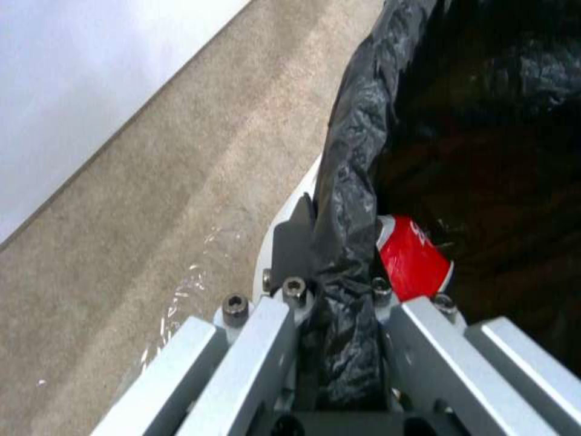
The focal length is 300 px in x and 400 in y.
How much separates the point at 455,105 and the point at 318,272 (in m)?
0.160

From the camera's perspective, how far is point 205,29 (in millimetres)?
563

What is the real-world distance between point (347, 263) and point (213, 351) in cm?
4.4

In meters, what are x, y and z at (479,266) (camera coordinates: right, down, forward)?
(0.157, 0.031, 0.243)

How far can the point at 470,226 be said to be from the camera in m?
0.246

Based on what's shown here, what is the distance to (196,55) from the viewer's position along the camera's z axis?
0.577 m

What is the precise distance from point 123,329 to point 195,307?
0.294 ft

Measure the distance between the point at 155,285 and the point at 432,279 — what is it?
34.7 centimetres

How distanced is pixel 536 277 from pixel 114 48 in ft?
1.611

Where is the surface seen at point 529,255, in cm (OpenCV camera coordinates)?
(17.8, 2.1, 21.7)

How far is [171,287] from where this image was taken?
414 millimetres

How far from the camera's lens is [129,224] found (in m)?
0.427

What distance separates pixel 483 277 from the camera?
240 mm

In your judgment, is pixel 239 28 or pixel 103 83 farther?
pixel 239 28

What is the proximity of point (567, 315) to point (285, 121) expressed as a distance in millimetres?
482

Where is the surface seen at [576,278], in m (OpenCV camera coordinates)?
(0.192, 0.031, 0.197)

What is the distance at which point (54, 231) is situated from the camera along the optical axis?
0.394m

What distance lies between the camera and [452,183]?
235 millimetres

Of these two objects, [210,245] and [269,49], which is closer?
[210,245]

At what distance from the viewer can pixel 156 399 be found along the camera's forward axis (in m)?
0.064

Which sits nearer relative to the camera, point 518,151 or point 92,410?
point 518,151

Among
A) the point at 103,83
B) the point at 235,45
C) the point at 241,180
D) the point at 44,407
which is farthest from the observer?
the point at 235,45

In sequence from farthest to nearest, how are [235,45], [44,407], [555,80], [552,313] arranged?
[235,45] > [44,407] > [552,313] > [555,80]
